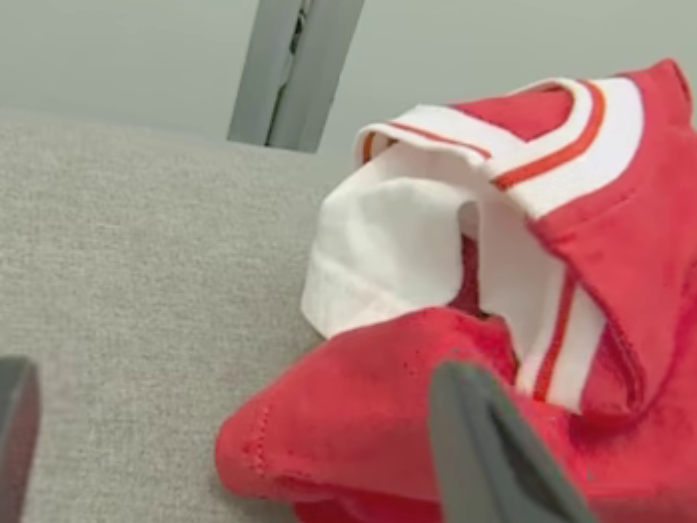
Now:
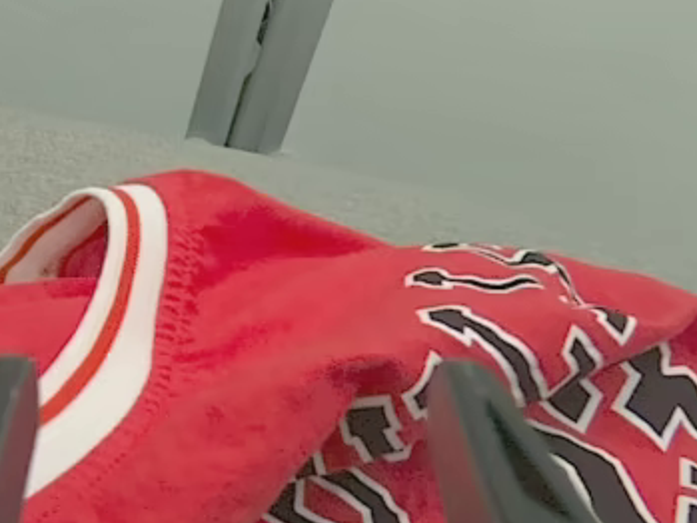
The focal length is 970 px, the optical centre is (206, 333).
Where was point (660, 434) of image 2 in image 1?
hidden
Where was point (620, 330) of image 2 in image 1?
moved
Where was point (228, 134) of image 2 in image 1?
[267, 138]
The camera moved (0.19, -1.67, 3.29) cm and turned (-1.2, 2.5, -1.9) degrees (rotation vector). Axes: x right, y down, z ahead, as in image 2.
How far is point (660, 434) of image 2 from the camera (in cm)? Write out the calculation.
In image 1: hidden, so can't triangulate
Estimated depth: about 26.6 cm
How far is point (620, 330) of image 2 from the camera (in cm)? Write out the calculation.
In image 1: it moved, so can't triangulate
Estimated depth: about 23.1 cm
